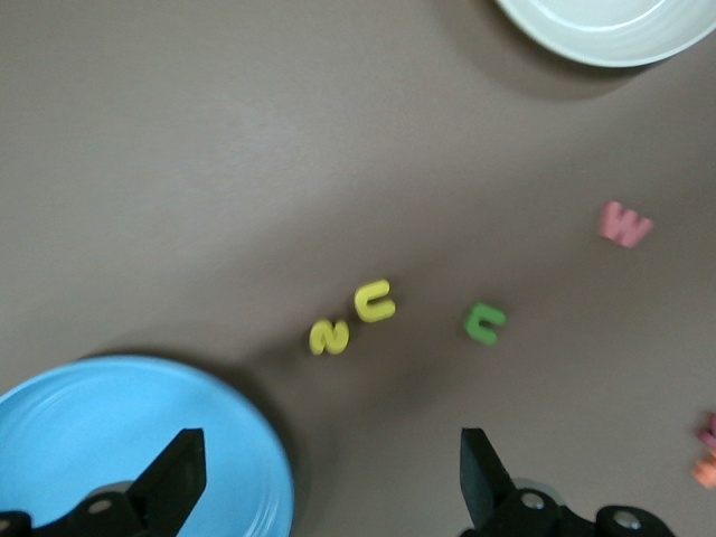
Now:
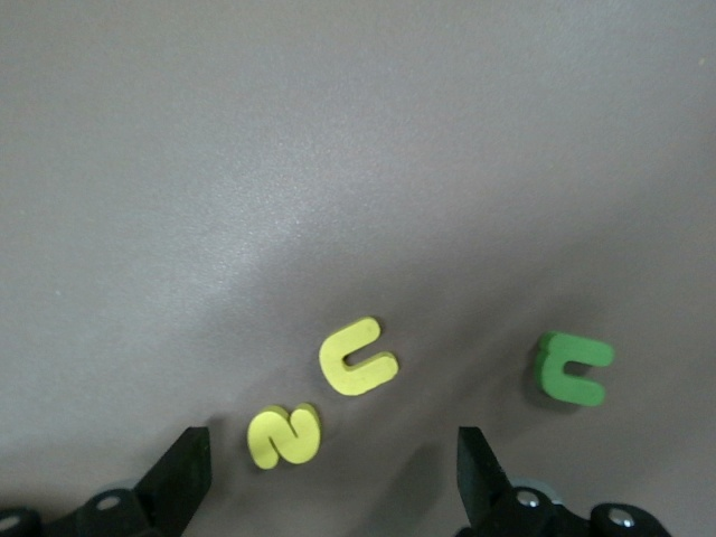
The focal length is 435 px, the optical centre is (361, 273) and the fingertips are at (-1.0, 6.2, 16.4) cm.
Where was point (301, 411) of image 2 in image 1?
[340, 325]
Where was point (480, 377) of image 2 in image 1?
[437, 320]
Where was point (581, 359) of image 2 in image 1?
[488, 319]
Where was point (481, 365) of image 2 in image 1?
[438, 314]
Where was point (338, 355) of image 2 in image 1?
[365, 299]
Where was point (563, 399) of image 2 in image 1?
[476, 339]
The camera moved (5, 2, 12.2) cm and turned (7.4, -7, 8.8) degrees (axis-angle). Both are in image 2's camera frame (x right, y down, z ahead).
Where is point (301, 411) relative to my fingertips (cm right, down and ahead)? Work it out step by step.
In image 1: (340, 325)
Lens distortion: small
Without the rotation = (340, 325) rotated by (-7.4, 7, -8.8) degrees = (406, 382)
Disparity in x = 406 − 301 = 105 px
Pixels from centre = 406 − 361 = 45 px
Depth = (focal length × move right − pixels from centre × move ahead) ÷ disparity = (435 × 5 − 45 × 12.2) ÷ 105 = (2175 − 549) ÷ 105 = 1626 ÷ 105 = 15.5 cm
Right of the camera = (x − centre x) × depth ÷ focal length = (301 − 361) × 15.5 ÷ 435 = -2.1 cm
Down from the camera = (y − centre y) × depth ÷ focal length = (411 − 273) × 15.5 ÷ 435 = 4.9 cm
Offset = (right, down, depth) − fingertips = (-2.1, 4.9, 15.5) − (-1.0, 6.2, 16.4) = (-1.1, -1.3, -0.9) cm
Is that point where the fingertips would close? maybe
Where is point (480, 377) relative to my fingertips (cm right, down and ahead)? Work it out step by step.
In image 1: (437, 320)
Lens distortion: small
Without the rotation = (437, 320) rotated by (-7.4, 7, -8.8) degrees = (507, 363)
Disparity in x = 507 − 480 = 27 px
Pixels from centre = 507 − 361 = 146 px
Depth = (focal length × move right − pixels from centre × move ahead) ÷ disparity = (435 × 5 − 146 × 12.2) ÷ 27 = (2175 − 1781.2) ÷ 27 = 393.8 ÷ 27 = 14.6 cm
Right of the camera = (x − centre x) × depth ÷ focal length = (480 − 361) × 14.6 ÷ 435 = 4.0 cm
Down from the camera = (y − centre y) × depth ÷ focal length = (377 − 273) × 14.6 ÷ 435 = 3.5 cm
Offset = (right, down, depth) − fingertips = (4.0, 3.5, 14.6) − (-1.0, 6.2, 16.4) = (5.0, -2.7, -1.8) cm
Is that point where the fingertips would close? no
